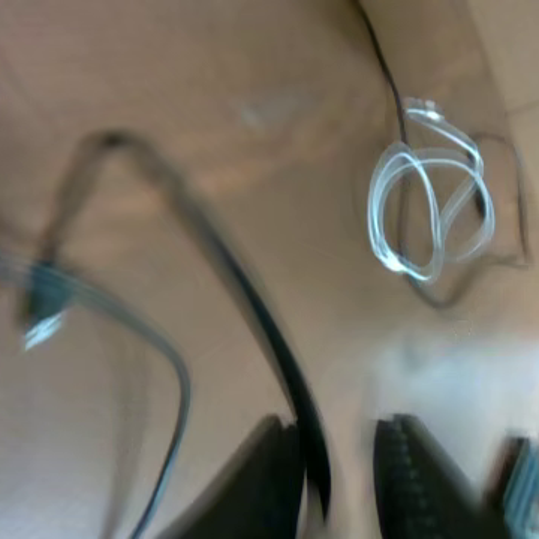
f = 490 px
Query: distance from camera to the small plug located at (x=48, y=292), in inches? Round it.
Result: 9
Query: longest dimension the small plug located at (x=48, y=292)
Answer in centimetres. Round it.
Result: 4
